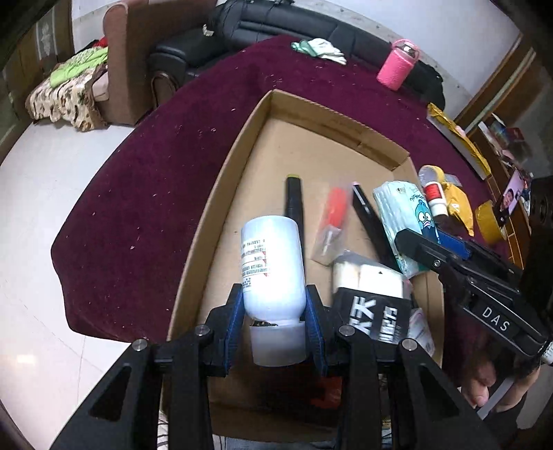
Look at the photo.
Let me check the distance from the spot at 380,369 to the spot at 181,119. Give it in cm. Just the number.
27.0
Let me check the distance from the spot at 138,247 to the spot at 440,195. Give it in cm. Just the number.
36.0
Let me check the distance from the spot at 296,331 to the spot at 136,110. Give it in cm. Just the number.
152.6
Guess how far the spot at 296,331 is from the lens. Give it in cm. Just the number.
9.8
What's the camera depth reading for the spot at 440,195? Give it in cm. Just the number.
23.4
Which sits in front relative to the camera, the spot at 361,203 or the spot at 136,110?
spot at 361,203
Estimate the camera's range to the spot at 181,119. Give it in cm. Just the number.
19.9
